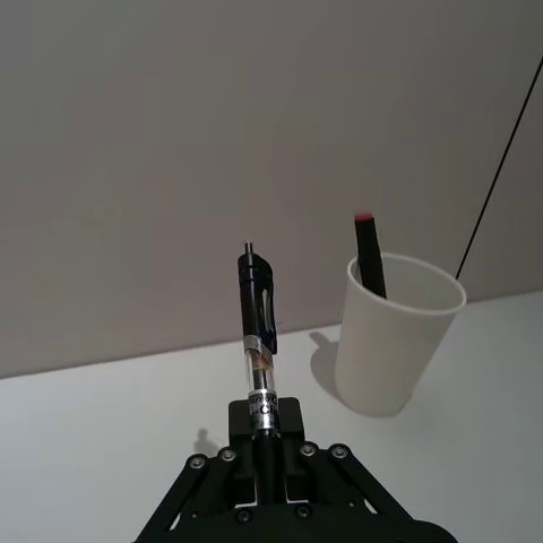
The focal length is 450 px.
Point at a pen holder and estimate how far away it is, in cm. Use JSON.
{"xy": [393, 356], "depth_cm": 31.7}
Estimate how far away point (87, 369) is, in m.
0.342
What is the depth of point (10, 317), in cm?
31.7
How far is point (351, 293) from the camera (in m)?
0.323
